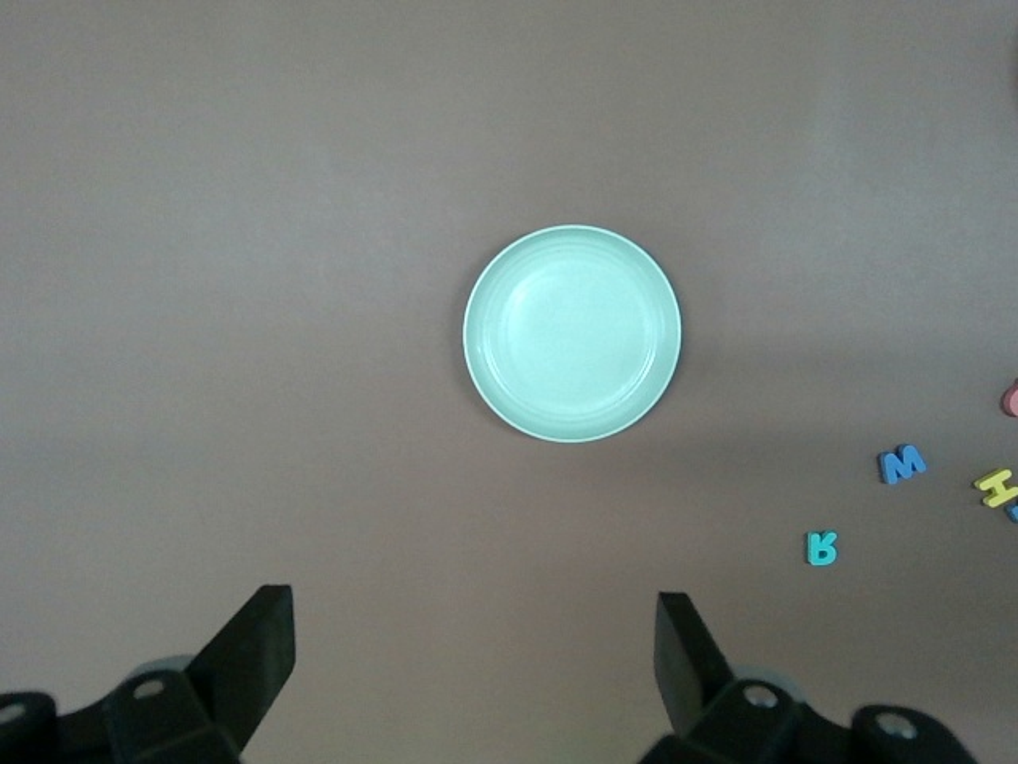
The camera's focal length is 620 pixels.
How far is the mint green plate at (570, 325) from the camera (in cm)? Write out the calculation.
Real size ≈ 20.0 cm
Edges: (463, 334), (679, 334)
Size in the image = 679 − 463 = 216 px
Distance from the camera = focal length × real size / size in the image = 620 × 20.0 / 216 = 57.4 cm
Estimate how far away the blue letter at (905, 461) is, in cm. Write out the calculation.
Real size ≈ 4.0 cm
Edges: (881, 472), (919, 456)
Size in the image = √((919 − 881)² + (472 − 456)²) = 41 px
Distance from the camera = focal length × real size / size in the image = 620 × 4.0 / 41 = 60.5 cm
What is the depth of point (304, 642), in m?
0.65
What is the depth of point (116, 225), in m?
0.58
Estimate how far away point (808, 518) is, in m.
0.62
